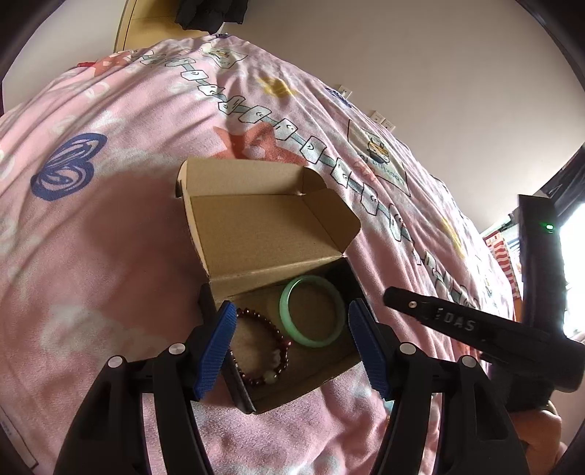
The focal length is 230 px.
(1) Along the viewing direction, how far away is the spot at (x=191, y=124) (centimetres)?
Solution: approx. 26 centimetres
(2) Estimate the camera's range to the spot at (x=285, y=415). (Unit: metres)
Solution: approx. 0.16 metres
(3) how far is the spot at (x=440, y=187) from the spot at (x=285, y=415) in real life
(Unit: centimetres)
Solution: approx. 77 centimetres
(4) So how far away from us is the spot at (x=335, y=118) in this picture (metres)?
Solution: approx. 0.50 metres
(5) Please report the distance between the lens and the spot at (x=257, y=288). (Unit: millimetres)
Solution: approx. 203 millimetres
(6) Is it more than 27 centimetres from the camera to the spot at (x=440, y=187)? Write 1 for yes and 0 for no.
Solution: 1
